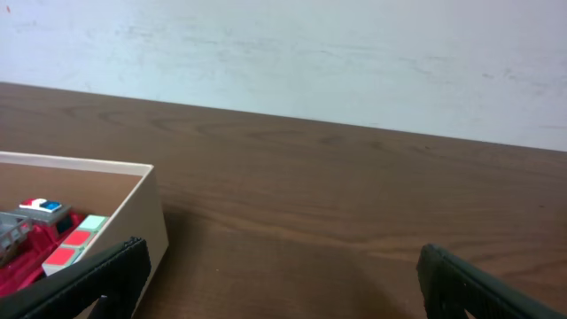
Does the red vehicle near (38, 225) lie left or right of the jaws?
Left.
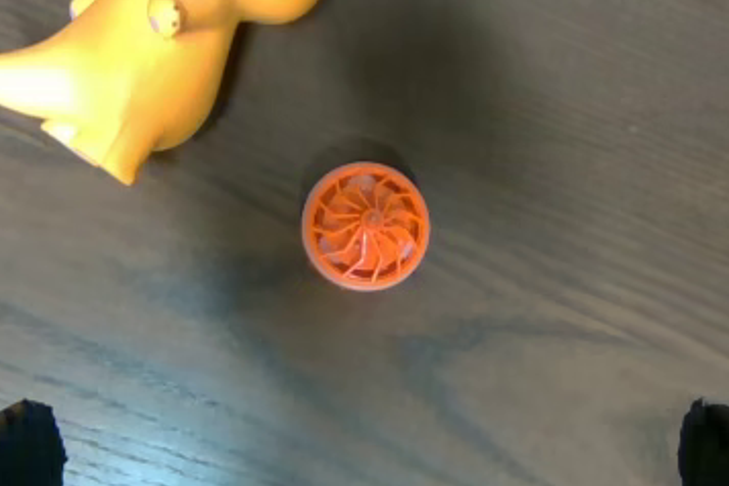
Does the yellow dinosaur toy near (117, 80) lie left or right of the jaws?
Left.
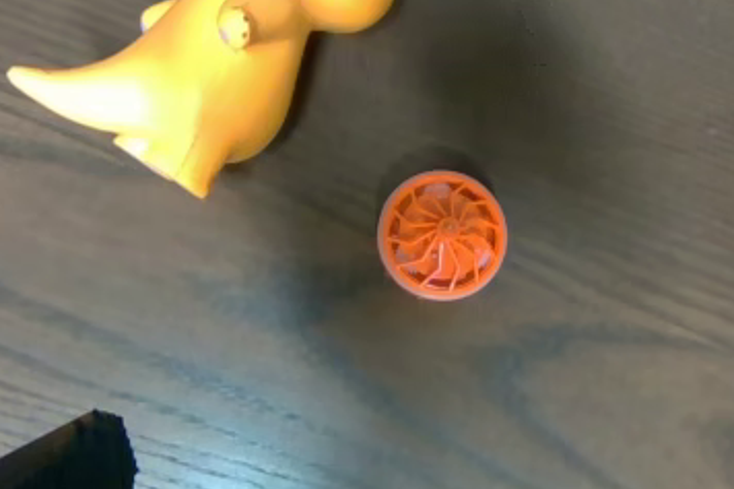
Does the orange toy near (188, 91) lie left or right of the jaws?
Left.
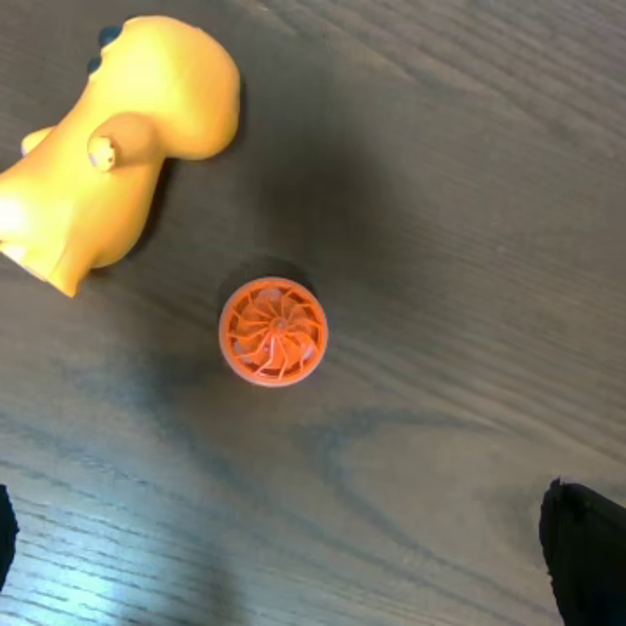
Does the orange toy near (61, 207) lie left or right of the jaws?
Left.
